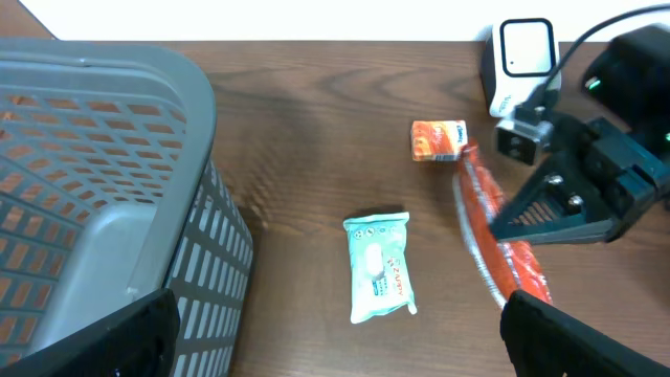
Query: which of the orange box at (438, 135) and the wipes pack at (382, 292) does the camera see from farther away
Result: The orange box
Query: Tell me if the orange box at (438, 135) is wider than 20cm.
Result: No
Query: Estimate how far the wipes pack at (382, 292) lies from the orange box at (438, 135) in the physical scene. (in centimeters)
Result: Approx. 23.0cm
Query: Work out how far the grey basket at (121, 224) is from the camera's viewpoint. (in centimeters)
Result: Approx. 46.0cm
